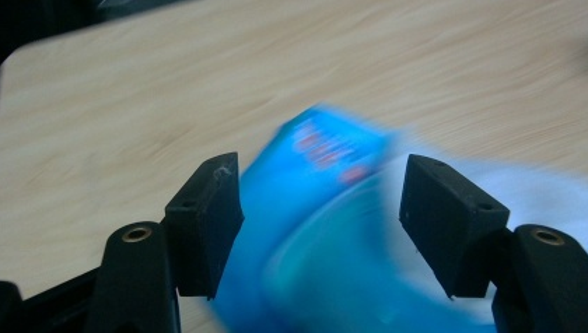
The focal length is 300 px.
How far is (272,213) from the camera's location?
0.207m

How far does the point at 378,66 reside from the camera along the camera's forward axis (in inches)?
11.00

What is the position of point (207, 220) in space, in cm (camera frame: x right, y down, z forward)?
(-2.1, 1.3, 7.4)

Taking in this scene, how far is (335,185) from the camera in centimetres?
21.4

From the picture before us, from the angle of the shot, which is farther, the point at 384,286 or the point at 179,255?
the point at 384,286

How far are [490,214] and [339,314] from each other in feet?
0.418

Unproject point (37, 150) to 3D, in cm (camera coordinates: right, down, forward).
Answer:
(-21.4, -1.3, 25.1)

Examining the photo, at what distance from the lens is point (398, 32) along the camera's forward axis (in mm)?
304

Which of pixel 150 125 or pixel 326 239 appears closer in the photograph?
pixel 326 239

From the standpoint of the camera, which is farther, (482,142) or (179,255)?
(482,142)

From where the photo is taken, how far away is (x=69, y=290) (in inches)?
2.39

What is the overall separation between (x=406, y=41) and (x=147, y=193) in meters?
0.271

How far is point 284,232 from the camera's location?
19.9cm

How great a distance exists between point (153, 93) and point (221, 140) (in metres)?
0.093

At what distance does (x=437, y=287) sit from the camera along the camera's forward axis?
0.175m

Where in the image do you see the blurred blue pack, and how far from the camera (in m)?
[326,235], 0.196 m

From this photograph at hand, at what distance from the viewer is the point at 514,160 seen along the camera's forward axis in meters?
0.217

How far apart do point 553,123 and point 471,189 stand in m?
0.222
